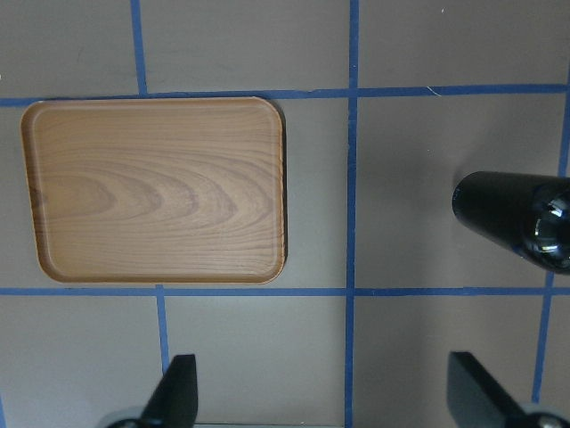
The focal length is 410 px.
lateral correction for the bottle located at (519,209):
right
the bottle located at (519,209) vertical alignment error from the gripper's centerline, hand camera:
up 0.042 m
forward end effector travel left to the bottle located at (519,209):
0.183 m
